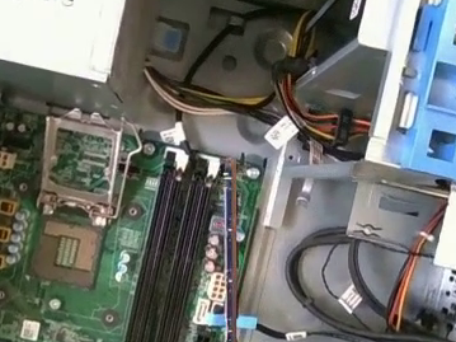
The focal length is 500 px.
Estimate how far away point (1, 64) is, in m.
0.21
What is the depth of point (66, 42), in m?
0.19
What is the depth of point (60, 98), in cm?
29.2
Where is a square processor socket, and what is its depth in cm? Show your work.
Pixel: (66, 252)
Edges: (35, 246), (98, 259)
Apparent size = √((98 - 35)² + (259 - 246)²) = 64 px
Real size ≈ 4.2 cm
Depth = focal length × real size / apparent size = 500 × 4.2 / 64 = 32.8 cm
